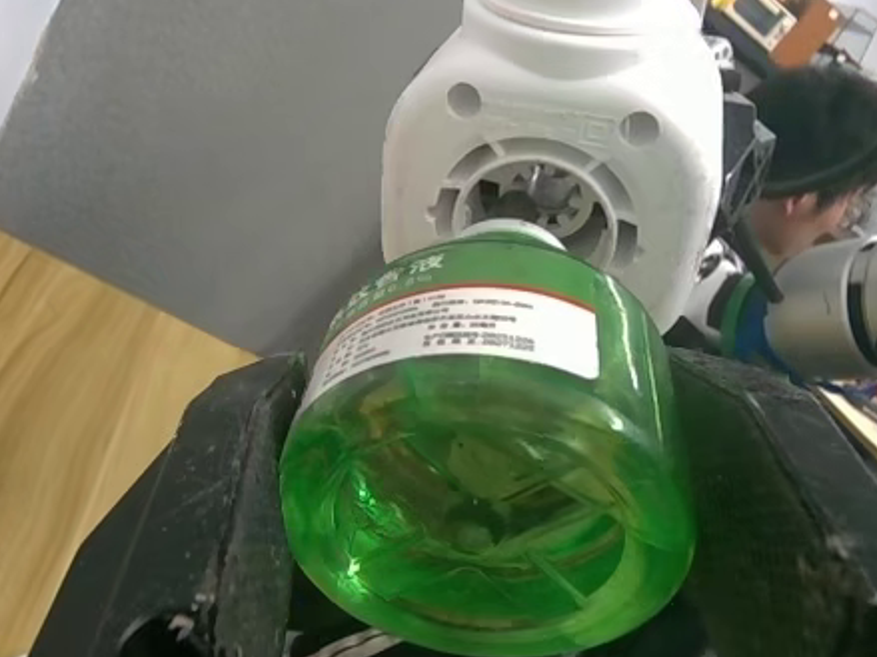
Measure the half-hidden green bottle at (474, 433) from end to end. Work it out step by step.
Physical size ≈ 4.8 cm
Edges: (444, 243), (510, 655)
Size in pixels = √((510 − 444)² + (655 − 243)²) = 417 px
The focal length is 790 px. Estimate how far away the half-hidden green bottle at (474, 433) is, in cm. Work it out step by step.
Depth = focal length × physical size / size in pixels = 790 × 4.8 / 417 = 9.1 cm
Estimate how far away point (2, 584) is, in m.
0.357
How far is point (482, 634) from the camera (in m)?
0.090
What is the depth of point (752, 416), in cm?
7.2
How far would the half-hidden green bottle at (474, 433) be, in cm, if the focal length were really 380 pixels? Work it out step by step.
Depth = focal length × physical size / size in pixels = 380 × 4.8 / 417 = 4.4 cm
